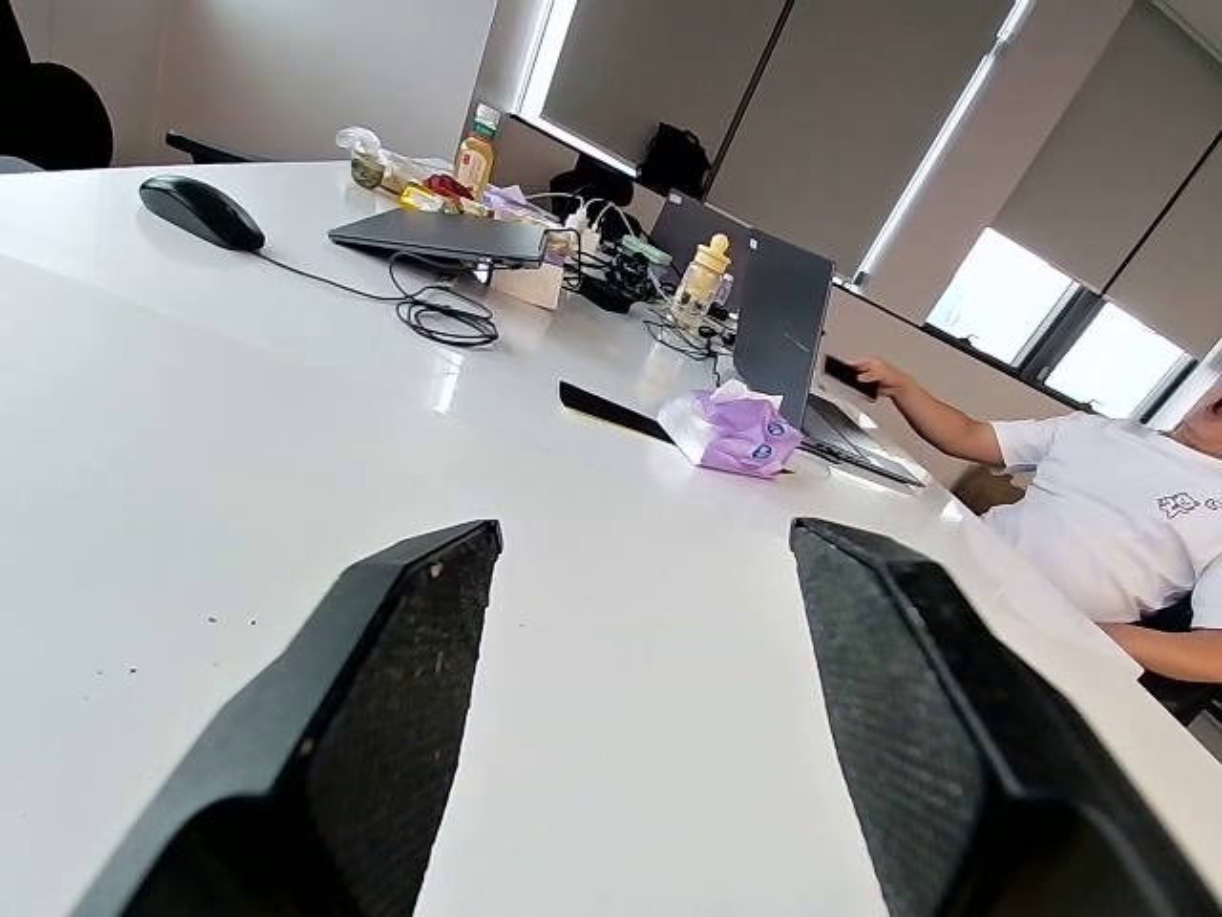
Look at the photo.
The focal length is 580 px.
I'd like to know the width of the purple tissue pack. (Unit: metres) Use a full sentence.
To grasp the purple tissue pack, the gripper must open about 0.094 meters.
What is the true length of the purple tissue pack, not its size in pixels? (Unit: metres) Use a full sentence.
The span of the purple tissue pack along its longest direction is 0.151 meters.
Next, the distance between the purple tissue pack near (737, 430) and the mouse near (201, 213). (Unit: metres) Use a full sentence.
Taking depth into account, the purple tissue pack and the mouse are 0.523 meters apart.
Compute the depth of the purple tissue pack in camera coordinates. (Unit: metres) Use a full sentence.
The z-distance from the camera to the purple tissue pack is 0.580 meters.
